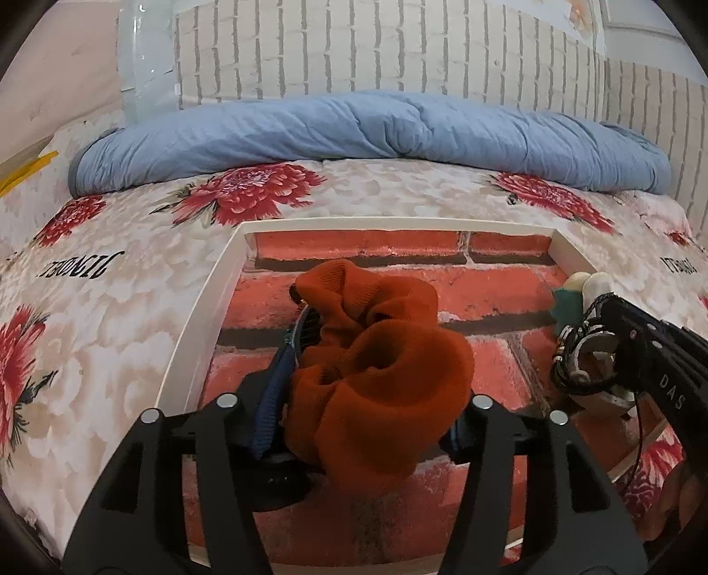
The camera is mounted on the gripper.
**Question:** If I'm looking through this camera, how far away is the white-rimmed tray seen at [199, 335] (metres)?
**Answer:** 0.144

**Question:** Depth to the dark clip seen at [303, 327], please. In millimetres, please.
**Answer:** 146

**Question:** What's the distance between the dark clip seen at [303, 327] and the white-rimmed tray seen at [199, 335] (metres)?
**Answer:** 0.067

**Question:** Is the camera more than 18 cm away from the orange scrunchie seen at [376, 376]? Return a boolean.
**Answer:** False

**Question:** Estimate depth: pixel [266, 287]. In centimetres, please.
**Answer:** 20.9

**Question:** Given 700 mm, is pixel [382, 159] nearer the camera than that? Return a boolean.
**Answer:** True

